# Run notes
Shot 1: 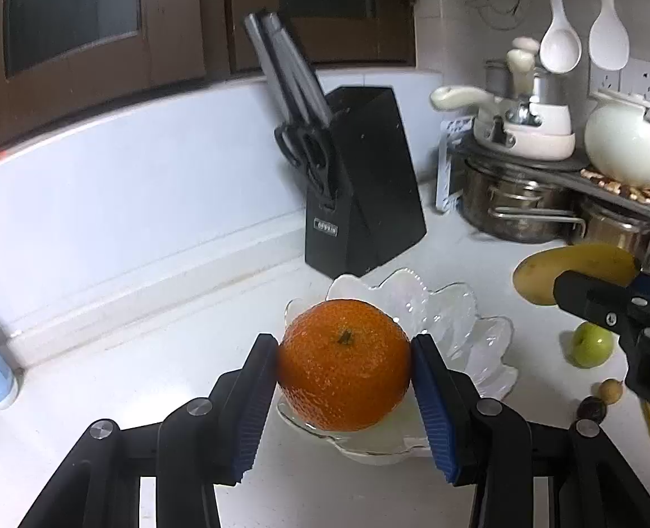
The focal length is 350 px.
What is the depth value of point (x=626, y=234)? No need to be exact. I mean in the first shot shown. It's roughly 35 centimetres from the lens.
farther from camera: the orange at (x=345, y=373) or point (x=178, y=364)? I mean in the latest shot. Point (x=178, y=364) is farther.
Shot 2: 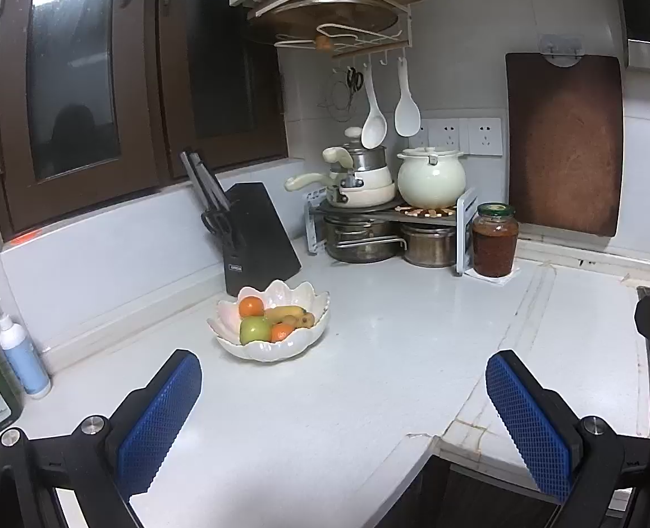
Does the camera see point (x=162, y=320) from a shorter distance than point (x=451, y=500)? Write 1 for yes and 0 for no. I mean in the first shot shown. 0
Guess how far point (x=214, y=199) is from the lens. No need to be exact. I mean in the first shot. About 41 centimetres.
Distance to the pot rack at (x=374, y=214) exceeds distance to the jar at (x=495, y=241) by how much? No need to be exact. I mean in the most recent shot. 13 centimetres, approximately.
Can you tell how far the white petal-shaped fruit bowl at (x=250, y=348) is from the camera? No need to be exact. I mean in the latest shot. I'd estimate 47 centimetres.
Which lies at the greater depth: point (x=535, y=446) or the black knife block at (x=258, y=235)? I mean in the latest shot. The black knife block at (x=258, y=235), I'd say.
